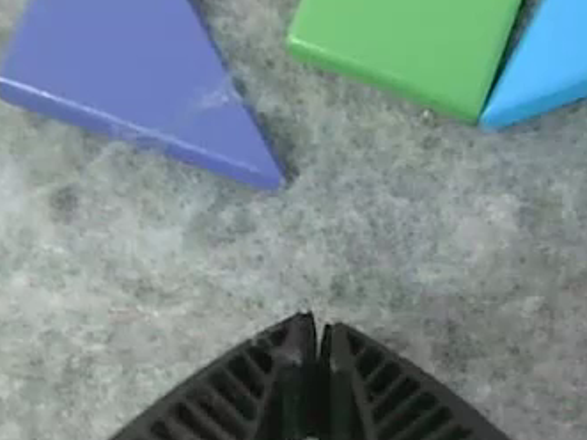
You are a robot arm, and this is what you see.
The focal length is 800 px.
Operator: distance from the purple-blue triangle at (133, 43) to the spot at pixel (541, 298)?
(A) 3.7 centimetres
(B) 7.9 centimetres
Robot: (B)
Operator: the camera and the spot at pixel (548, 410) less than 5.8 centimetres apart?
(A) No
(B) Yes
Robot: (A)
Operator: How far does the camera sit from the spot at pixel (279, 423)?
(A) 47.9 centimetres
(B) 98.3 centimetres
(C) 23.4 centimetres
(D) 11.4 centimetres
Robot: (D)
